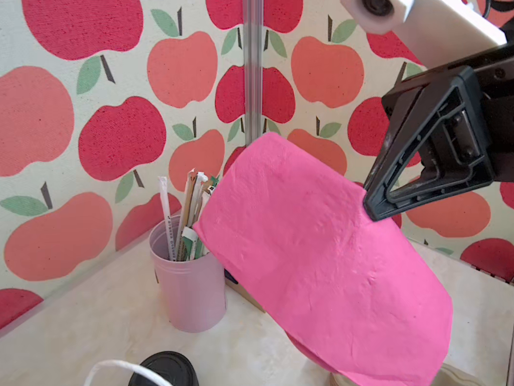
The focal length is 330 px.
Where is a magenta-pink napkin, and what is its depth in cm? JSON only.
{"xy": [333, 269], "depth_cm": 19.5}
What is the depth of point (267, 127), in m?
0.92
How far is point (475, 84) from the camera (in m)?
0.18
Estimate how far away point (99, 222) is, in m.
0.64
